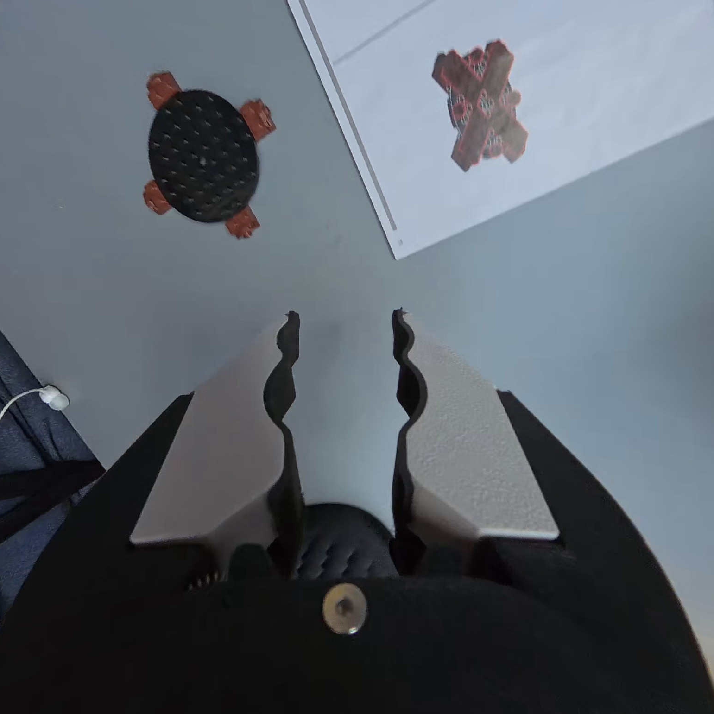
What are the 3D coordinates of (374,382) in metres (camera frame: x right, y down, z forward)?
(0.011, 0.016, 0.236)

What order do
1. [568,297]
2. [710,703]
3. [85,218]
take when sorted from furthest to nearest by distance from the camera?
[85,218], [568,297], [710,703]

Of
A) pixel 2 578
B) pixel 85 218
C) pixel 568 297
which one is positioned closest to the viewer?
pixel 568 297

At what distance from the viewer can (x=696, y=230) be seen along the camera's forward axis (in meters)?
0.18

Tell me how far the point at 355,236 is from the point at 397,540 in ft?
0.69

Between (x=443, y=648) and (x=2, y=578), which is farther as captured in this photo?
(x=2, y=578)

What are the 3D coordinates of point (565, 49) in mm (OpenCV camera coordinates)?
(90, -133, 159)

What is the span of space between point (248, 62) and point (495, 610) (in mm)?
234

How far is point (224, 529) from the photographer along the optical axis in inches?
2.53

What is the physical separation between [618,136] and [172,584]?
226 mm

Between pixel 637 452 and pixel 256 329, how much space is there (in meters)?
0.24

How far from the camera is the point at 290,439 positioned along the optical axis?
3.22 inches

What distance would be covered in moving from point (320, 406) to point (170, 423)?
167 millimetres

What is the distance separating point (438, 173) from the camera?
0.19m

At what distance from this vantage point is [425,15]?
6.41 inches

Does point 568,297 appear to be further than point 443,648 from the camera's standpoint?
Yes

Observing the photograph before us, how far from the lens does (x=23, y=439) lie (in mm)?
279

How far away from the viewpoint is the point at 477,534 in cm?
6.4

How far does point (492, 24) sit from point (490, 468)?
0.19 m

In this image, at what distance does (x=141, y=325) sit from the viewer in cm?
25.1

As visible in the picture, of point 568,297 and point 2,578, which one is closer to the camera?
point 568,297

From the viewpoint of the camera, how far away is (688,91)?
158 mm

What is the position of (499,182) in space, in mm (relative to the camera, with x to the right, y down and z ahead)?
(70, -86, 183)
